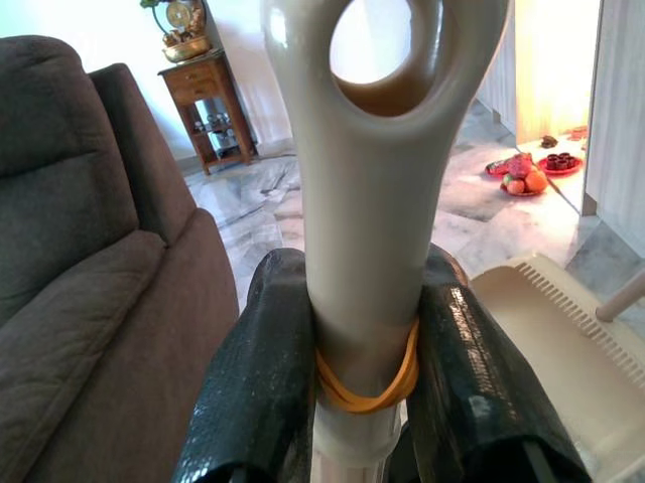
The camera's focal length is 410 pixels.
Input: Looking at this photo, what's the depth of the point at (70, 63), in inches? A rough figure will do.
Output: Approximately 32in.
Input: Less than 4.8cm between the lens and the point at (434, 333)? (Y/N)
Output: N.
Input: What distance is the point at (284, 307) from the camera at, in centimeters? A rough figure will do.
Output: That's 7cm.
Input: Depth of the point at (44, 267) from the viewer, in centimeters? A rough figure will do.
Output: Roughly 81cm from the viewpoint.
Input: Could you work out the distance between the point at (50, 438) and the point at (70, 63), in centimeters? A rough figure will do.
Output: approx 68cm
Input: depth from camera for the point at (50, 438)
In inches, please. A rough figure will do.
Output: Estimated at 20in.
